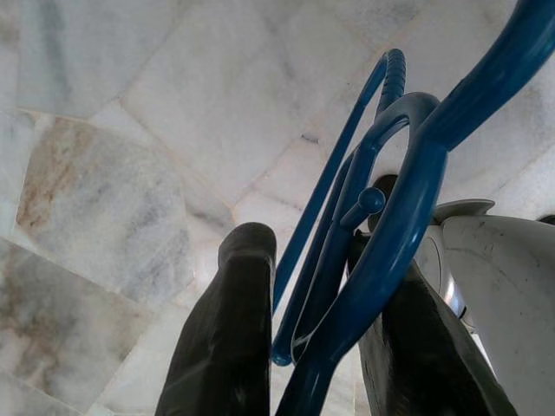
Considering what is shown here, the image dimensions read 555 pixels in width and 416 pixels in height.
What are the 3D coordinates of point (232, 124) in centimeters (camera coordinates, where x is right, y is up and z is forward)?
(-8.9, 15.3, 66.7)

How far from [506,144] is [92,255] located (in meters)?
0.836

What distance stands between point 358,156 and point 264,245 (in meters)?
0.049

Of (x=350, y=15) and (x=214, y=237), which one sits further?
(x=214, y=237)

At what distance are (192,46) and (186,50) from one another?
0.015 metres

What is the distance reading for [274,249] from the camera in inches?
3.51

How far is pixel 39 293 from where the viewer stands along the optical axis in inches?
31.39

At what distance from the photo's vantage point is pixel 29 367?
82.8cm

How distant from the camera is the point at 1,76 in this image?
744 millimetres

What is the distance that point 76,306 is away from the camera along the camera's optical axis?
78.4cm

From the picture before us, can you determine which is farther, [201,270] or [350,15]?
[201,270]

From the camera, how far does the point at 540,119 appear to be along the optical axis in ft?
1.897

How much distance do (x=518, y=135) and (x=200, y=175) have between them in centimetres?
56.9

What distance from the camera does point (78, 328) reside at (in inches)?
31.16

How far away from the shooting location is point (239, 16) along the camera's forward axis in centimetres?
63.8

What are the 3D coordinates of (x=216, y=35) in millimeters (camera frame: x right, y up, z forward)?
(-118, 315, 650)

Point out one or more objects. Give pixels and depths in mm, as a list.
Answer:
- marble floor (113, 173): 727 mm

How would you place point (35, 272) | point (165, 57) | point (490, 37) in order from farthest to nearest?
point (35, 272), point (165, 57), point (490, 37)
